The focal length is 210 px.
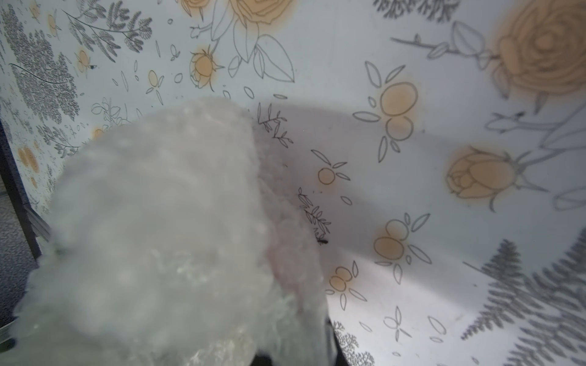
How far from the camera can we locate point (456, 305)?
0.294 ft

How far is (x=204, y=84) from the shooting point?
11.9cm

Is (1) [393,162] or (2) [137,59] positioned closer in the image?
(1) [393,162]

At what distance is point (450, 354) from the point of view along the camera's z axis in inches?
3.82

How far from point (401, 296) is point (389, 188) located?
0.05m

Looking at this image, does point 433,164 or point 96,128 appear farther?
point 96,128

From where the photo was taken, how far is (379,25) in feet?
0.25

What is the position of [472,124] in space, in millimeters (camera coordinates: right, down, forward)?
(61, -19, 71)

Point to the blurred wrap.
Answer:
(158,237)

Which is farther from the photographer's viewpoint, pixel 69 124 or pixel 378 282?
pixel 69 124

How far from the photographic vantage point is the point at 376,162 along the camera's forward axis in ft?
0.29

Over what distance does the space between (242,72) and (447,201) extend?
0.357 ft

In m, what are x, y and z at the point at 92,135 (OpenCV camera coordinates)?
(-0.197, -0.045, 0.198)

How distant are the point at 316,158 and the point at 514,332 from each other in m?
0.10

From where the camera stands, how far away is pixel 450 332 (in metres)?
0.09

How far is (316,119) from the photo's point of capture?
3.73 inches

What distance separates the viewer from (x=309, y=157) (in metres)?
0.10

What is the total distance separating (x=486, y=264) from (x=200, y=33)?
6.59 inches
